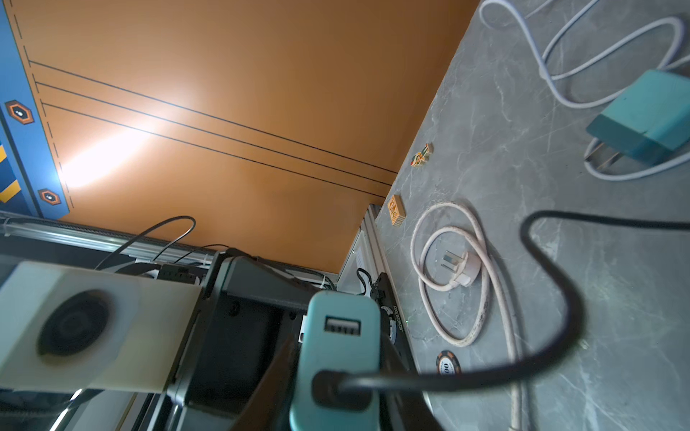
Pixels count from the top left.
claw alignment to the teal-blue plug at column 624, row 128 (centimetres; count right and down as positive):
[19.3, -6.1]
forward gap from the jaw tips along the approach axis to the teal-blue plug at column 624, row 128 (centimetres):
10.9
